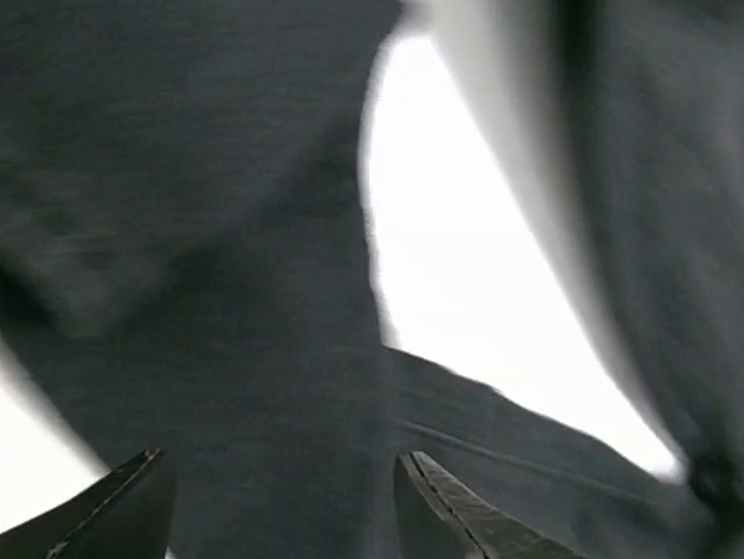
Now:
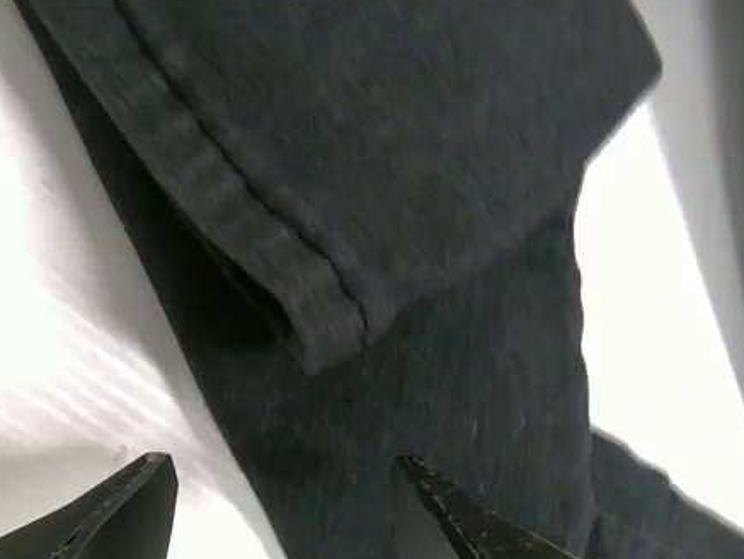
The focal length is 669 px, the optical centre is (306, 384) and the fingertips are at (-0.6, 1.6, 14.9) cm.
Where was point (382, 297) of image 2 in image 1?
[143, 260]
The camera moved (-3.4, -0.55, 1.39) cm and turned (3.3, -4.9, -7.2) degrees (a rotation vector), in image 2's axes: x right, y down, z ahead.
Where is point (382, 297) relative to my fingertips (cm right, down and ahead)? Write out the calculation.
In image 1: (143, 260)
Lens distortion: small
Corrected for the turn = (143, 260) rotated by (-3.3, 4.9, 7.2) degrees = (218, 286)
Disparity in x = 218 - 382 = -164 px
Pixels from centre = 218 - 306 = -88 px
Depth = (focal length · move right - pixels from centre · move ahead) / disparity = (669 · (-3.4) - (-88) · 1.39) / (-164) = (-2274.6 - (-122.32)) / (-164) = -2152.28 / (-164) = 13.1 cm
Right of the camera = (x - centre x) · depth / focal length = (382 - 306) · 13.1 / 669 = 1.5 cm
Down from the camera = (y - centre y) · depth / focal length = (297 - 384) · 13.1 / 669 = -1.7 cm
From the fingertips = (right, down, depth) - fingertips = (1.5, -1.7, 13.1) - (-0.6, 1.6, 14.9) = (2.1, -3.3, -1.8) cm
Between the fingers? no
